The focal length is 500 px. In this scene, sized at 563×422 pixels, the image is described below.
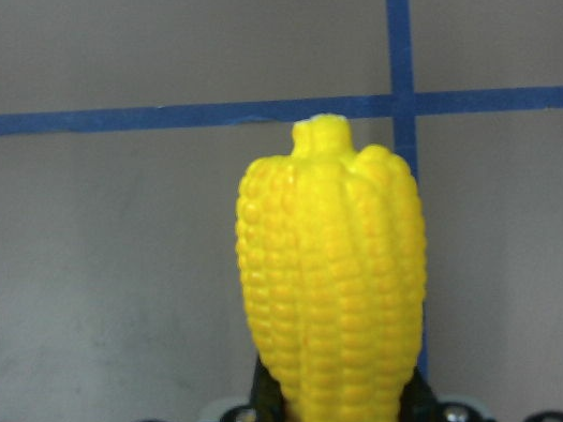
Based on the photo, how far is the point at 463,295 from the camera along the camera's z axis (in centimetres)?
22.4

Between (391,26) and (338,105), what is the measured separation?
0.134 feet

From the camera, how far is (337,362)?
0.124 metres

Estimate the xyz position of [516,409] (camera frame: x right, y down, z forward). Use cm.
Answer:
(10.8, 9.2, 23.0)

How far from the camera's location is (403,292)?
126 mm

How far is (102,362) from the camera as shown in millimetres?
233

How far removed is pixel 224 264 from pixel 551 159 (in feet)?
0.500

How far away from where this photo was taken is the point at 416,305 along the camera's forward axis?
129mm

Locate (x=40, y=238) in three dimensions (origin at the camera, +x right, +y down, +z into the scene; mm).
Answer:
(-108, 12, 227)

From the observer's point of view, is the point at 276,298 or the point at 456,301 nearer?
the point at 276,298

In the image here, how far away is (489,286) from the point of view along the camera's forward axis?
223 millimetres

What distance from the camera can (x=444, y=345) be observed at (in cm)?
22.7

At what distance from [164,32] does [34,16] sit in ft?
0.186

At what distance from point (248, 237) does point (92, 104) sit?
12.7cm

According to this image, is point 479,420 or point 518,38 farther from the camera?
point 518,38

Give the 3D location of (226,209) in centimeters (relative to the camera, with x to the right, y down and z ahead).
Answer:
(-2.4, -0.1, 22.3)

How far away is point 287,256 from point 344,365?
30mm

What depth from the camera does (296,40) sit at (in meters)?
0.213

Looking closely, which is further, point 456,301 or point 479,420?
point 456,301

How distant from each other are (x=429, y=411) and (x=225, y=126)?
14.5 cm

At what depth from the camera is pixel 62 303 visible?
23.1cm
